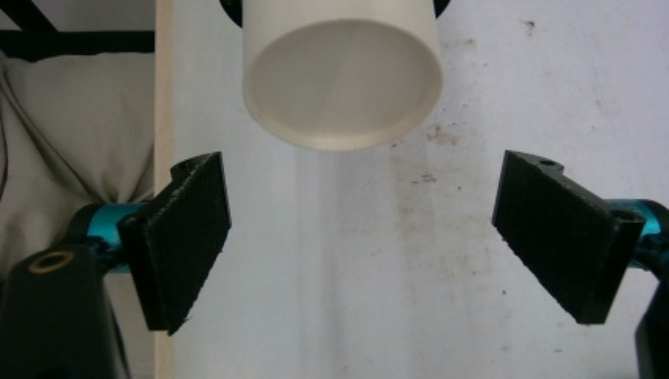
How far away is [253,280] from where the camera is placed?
0.204 metres

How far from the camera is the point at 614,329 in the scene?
206mm

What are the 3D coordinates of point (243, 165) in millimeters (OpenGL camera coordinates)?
(-57, 16, -219)

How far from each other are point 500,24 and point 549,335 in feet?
0.707

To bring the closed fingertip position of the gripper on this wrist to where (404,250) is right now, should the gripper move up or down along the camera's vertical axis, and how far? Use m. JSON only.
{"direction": "down", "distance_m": 0.029}

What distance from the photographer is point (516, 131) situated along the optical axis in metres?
0.233

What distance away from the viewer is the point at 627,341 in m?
0.204

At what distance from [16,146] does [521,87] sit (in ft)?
1.444

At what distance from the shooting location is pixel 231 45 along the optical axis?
0.238m

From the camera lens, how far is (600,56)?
250 millimetres

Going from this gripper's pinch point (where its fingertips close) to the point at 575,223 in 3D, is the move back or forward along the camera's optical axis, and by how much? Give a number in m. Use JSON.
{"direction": "back", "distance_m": 0.035}

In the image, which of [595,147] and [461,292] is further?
[595,147]

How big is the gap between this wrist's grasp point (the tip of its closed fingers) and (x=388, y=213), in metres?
0.108

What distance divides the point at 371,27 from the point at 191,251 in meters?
0.076

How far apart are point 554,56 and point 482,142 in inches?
3.62

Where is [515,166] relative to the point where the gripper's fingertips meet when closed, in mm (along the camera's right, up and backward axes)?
(43, 15, 15)

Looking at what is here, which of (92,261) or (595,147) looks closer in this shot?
(92,261)

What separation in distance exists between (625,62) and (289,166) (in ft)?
0.841

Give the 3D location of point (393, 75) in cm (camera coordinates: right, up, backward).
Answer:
(1.9, 3.6, -10.8)

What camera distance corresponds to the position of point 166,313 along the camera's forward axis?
0.072 meters

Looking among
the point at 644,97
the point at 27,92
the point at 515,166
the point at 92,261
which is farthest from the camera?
the point at 27,92

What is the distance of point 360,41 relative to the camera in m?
0.098

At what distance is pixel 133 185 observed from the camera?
0.384 m

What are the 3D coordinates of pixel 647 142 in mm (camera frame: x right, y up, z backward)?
(218, 33, -235)

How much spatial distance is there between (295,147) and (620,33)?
257 mm

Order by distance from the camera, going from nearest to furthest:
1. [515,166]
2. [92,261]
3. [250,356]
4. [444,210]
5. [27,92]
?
[92,261] → [515,166] → [250,356] → [444,210] → [27,92]

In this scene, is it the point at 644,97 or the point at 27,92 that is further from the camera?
the point at 27,92
